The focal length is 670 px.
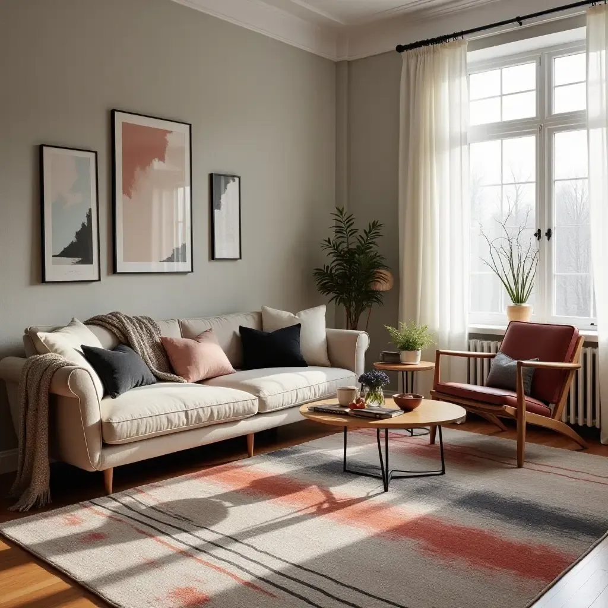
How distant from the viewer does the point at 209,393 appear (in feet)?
12.6

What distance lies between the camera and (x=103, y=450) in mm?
3346

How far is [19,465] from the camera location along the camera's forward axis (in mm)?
3455

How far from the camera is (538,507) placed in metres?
3.25

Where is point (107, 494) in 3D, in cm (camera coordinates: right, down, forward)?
(-101, 98, 345)

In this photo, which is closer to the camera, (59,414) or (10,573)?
(10,573)

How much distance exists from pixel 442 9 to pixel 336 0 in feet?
2.77

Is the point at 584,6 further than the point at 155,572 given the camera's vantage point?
Yes

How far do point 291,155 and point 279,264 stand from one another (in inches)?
37.4

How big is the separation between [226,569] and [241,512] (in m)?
0.61

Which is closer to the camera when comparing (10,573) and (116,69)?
(10,573)

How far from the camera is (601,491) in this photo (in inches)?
137

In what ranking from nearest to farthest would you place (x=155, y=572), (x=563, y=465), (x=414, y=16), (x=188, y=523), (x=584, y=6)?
(x=155, y=572) < (x=188, y=523) < (x=563, y=465) < (x=584, y=6) < (x=414, y=16)

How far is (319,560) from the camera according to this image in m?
2.67

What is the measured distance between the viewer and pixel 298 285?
5.90 metres

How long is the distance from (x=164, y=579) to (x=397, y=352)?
2.98 meters

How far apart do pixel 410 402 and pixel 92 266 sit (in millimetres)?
2209

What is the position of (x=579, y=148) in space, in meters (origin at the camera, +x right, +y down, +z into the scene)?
(2.05, -1.15, 5.01)

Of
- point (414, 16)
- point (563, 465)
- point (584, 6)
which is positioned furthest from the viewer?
point (414, 16)

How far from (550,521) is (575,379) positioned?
201 centimetres

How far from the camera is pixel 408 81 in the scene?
564cm

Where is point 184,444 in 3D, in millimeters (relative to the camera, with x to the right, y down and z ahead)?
(-657, 775, 3715)

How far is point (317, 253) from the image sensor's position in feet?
19.9
